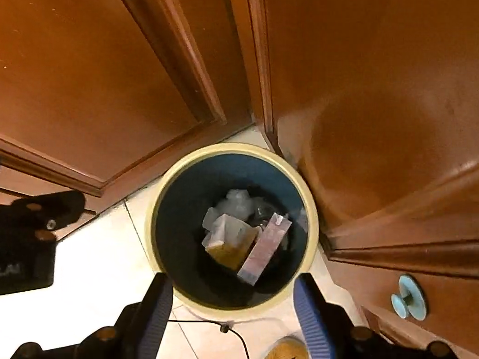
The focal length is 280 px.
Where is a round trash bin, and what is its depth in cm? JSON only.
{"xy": [195, 185], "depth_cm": 45.1}
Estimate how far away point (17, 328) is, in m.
0.650
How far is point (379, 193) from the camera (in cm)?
17.6
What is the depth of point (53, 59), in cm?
21.0
